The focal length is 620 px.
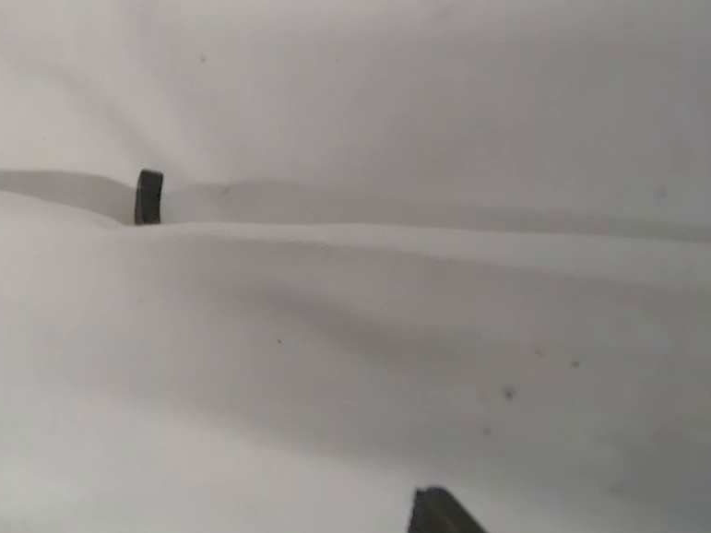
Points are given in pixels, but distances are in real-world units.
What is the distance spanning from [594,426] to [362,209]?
0.216 ft

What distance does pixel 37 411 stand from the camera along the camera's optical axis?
0.164 metres

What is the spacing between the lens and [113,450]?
16.5 cm

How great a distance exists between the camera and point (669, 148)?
158mm

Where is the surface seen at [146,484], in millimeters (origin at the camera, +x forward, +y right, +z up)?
(165, -56, -54)

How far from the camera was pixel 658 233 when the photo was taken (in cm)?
15.9

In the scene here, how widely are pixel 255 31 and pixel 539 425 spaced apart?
110 mm

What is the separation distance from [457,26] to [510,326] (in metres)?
0.068

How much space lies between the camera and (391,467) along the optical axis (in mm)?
164

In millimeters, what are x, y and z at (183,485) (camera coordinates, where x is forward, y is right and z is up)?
(165, -45, -53)

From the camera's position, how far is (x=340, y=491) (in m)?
0.164

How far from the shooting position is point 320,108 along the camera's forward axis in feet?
0.521

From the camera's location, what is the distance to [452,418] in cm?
16.3

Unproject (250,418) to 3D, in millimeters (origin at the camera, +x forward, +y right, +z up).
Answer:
(164, -28, -36)

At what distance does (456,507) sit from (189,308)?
0.088 meters

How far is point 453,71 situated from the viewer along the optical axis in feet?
0.518

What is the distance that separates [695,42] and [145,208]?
0.134m
